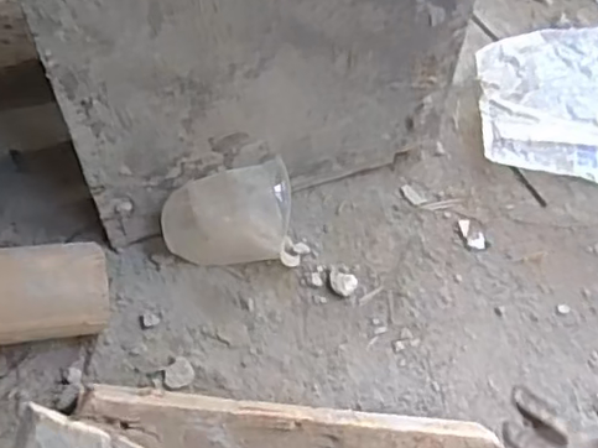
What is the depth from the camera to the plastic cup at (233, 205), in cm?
59.5
